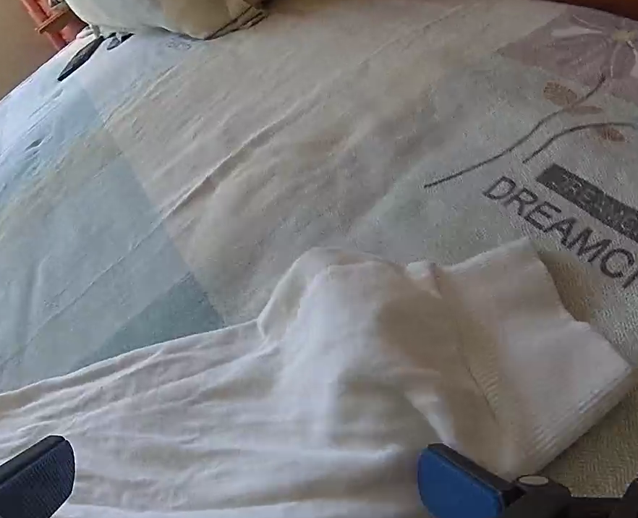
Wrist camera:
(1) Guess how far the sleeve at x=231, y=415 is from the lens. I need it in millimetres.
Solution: 208 millimeters
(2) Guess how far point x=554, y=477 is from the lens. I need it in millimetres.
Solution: 139 millimeters
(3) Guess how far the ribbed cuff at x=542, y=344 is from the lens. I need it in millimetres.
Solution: 159 millimeters
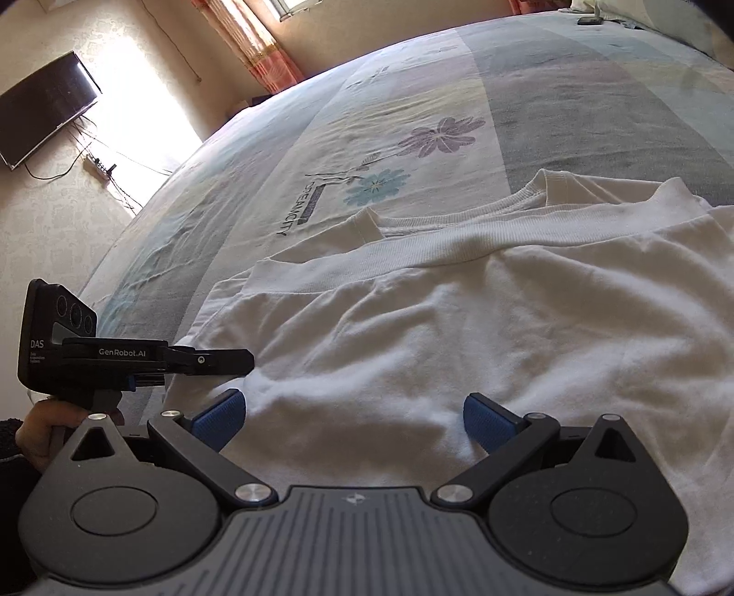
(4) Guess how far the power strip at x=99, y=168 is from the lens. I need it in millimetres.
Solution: 1376 millimeters
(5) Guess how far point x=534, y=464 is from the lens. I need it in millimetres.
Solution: 72 millimeters
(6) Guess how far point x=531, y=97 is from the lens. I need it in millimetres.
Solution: 325 millimeters
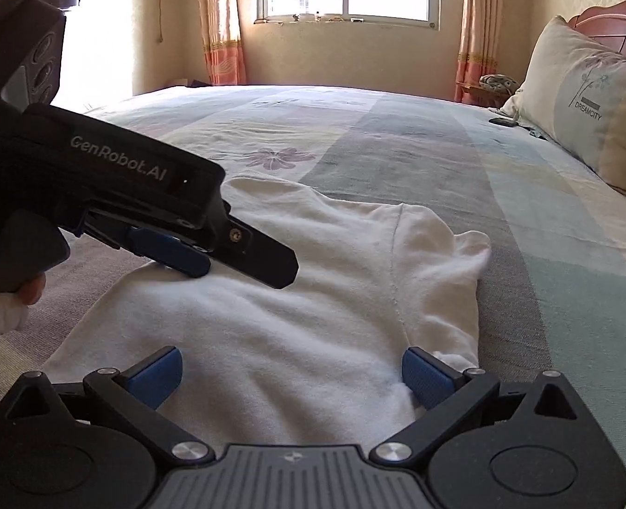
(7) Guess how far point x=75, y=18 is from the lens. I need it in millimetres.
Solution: 1348 millimeters
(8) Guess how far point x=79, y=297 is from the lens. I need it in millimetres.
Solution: 208 millimeters
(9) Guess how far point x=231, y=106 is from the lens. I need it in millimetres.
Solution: 846 millimeters
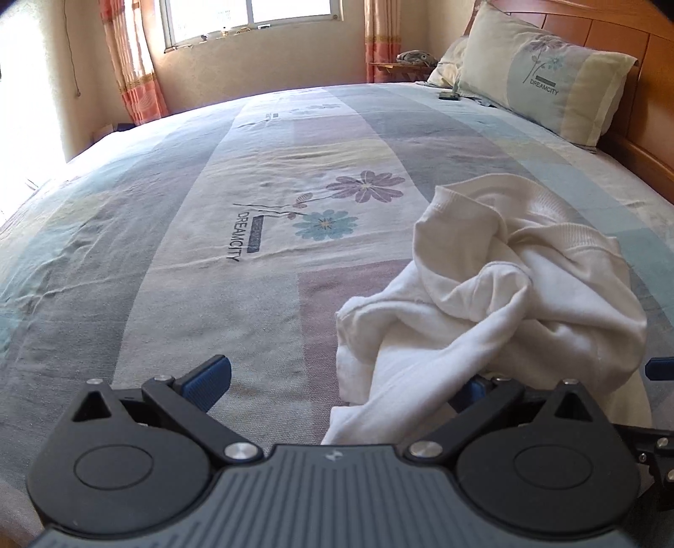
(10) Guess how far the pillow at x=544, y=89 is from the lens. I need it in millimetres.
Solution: 614 millimeters
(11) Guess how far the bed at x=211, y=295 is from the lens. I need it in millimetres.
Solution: 281 millimeters
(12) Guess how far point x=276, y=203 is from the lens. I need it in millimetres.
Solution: 406 millimeters
